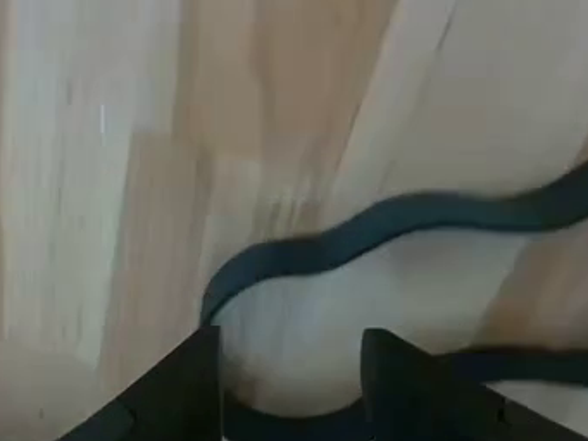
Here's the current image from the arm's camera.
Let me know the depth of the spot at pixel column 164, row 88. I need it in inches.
Approximately 4.4 in.
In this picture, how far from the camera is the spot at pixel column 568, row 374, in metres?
Approximately 0.138 m.
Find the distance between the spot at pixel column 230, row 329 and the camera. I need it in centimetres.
Approximately 13.9 cm.
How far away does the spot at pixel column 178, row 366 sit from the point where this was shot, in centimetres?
Approximately 8.4 cm.
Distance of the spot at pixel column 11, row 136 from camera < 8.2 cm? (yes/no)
No.
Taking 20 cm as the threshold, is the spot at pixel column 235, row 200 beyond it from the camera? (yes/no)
No.
